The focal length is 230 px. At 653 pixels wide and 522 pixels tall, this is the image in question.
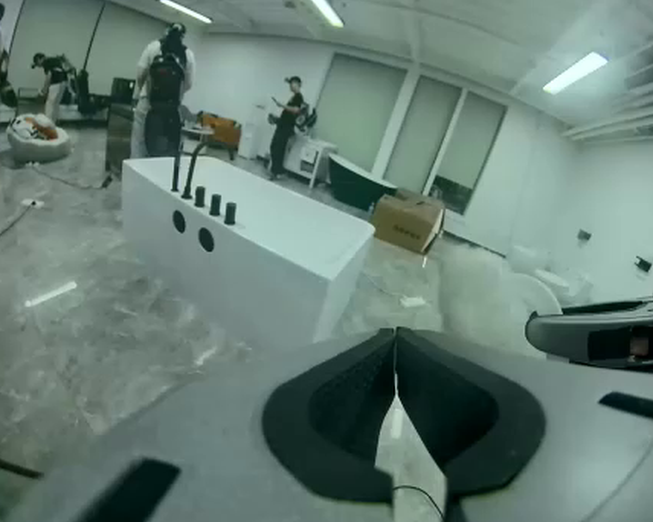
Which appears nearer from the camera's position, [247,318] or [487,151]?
[247,318]

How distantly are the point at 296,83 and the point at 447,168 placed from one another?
2.883m

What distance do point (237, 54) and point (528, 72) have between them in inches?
227.16

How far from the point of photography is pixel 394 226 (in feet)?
8.546

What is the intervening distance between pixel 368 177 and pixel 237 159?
2.668 meters

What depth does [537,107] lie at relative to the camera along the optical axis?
84.34 inches

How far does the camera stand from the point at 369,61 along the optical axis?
124.98 inches

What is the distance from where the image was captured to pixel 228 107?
179.05 inches

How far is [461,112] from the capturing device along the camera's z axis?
2878 millimetres

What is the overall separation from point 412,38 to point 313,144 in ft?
7.393

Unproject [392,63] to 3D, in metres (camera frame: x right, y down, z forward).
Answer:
(0.996, -3.459, 3.019)

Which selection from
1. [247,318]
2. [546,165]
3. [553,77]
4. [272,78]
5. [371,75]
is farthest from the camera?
[272,78]

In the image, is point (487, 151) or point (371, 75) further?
point (371, 75)

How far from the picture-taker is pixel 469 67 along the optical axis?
7.896 feet

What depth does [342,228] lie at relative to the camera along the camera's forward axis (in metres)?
1.470

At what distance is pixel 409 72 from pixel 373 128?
1.232 meters

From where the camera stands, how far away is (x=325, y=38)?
310.2cm

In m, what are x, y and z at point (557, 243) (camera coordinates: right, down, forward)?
(3.523, -0.111, 2.462)

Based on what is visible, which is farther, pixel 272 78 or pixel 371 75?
pixel 272 78

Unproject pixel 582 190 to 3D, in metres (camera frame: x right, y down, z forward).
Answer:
(3.816, -0.920, 2.032)

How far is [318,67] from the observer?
11.499ft

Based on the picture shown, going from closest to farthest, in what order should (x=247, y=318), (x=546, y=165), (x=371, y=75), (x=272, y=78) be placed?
(x=247, y=318) → (x=546, y=165) → (x=371, y=75) → (x=272, y=78)

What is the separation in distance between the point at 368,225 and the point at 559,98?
3669 millimetres
